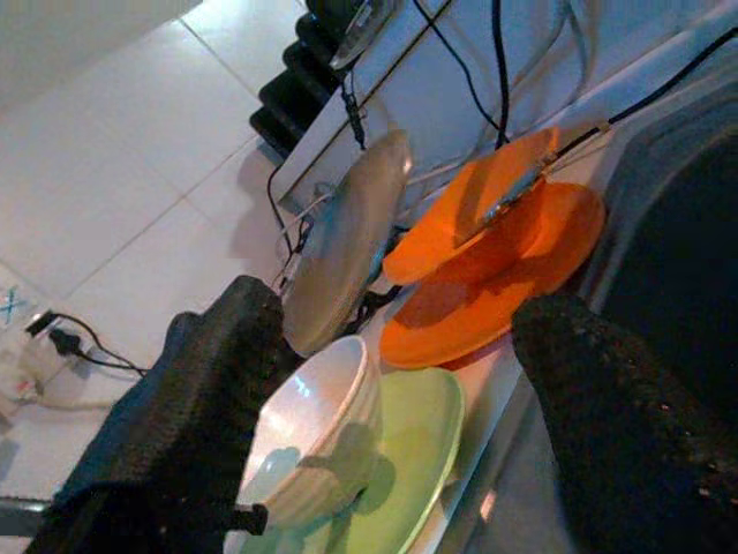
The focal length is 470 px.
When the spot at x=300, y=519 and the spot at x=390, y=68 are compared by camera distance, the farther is the spot at x=390, y=68.
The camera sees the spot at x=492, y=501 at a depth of 222 mm.
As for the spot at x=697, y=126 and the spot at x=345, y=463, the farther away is the spot at x=697, y=126.
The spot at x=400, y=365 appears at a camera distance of 379 mm.
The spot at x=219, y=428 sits 68 mm from the camera.
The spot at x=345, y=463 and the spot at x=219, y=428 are 228 mm apart.
